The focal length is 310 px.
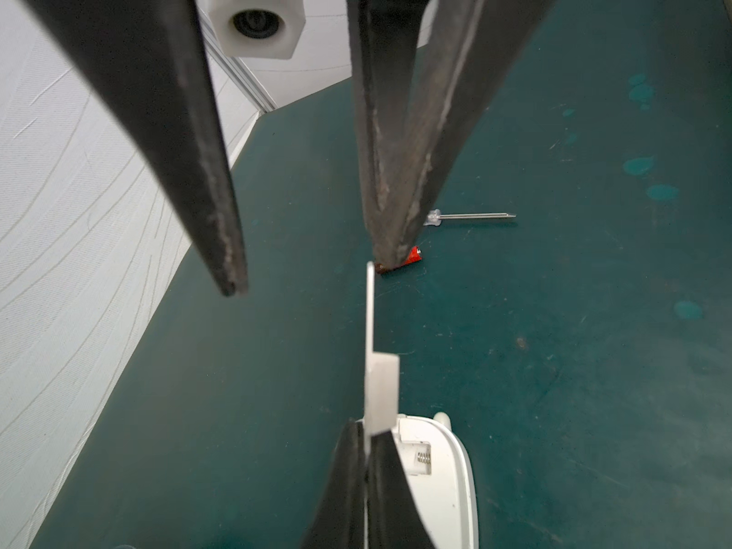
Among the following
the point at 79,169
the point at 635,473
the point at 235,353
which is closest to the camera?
the point at 635,473

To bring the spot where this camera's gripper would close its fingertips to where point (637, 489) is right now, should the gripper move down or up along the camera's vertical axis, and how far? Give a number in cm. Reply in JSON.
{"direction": "down", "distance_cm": 6.0}

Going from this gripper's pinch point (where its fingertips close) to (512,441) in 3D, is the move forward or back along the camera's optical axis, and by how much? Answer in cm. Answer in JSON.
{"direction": "forward", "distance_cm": 10.5}

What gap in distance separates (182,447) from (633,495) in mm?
395

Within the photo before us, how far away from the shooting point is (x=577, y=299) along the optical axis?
0.218m

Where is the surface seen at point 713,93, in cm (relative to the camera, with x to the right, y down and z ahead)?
(26.8, -13.0, 23.1)

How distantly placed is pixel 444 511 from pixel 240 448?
21.6 centimetres

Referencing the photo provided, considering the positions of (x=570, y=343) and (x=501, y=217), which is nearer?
(x=570, y=343)

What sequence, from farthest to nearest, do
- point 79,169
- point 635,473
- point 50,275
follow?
point 79,169 → point 50,275 → point 635,473

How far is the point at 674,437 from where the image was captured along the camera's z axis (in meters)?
0.167

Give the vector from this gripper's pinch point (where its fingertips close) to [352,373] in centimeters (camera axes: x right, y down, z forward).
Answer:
(-1.3, 3.6, 18.6)

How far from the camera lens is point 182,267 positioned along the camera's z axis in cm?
53.3

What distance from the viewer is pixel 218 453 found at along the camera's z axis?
31.6 cm

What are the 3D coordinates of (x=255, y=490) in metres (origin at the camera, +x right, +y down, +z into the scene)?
(-0.098, 0.180, 0.278)

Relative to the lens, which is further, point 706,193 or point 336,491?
point 706,193

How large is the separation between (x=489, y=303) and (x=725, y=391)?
131 mm

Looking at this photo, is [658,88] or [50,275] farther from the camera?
[50,275]

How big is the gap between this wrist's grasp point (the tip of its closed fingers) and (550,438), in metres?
0.157

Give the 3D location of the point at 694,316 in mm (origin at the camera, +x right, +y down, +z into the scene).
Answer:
(198, 24, 183)

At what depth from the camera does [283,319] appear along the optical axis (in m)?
0.359

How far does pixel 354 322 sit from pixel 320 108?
41.7 centimetres

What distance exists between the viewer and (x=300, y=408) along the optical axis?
0.294m

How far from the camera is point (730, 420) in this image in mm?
159

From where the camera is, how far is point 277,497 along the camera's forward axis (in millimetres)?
266

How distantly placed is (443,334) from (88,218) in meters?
0.539

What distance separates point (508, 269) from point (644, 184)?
0.113 m

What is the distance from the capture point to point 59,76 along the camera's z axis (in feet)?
1.440
